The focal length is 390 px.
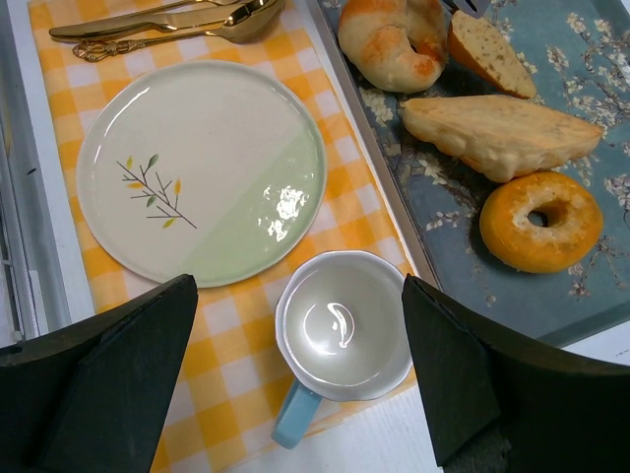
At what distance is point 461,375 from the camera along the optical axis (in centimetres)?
9.7

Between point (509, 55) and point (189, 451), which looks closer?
point (189, 451)

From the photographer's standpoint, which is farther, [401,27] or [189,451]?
[401,27]

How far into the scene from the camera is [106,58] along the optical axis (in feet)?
1.184

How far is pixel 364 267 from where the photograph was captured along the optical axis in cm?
23.4

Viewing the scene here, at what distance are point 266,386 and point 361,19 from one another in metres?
0.320

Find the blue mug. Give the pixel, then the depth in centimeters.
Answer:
[345,320], 30.6 centimeters

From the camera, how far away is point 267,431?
28.3 centimetres

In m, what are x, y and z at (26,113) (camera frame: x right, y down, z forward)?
(-0.265, -0.118, 0.349)

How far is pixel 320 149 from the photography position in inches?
13.46

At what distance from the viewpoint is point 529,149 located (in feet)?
0.983

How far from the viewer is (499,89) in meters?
0.346

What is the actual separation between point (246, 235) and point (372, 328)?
12.8 cm

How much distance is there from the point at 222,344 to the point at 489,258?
238 mm

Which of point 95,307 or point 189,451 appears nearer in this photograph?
point 189,451

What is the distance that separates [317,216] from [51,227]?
22.6 centimetres

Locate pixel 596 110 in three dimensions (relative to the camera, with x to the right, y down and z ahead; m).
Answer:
(0.281, -0.132, 0.382)

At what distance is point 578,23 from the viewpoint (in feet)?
1.335
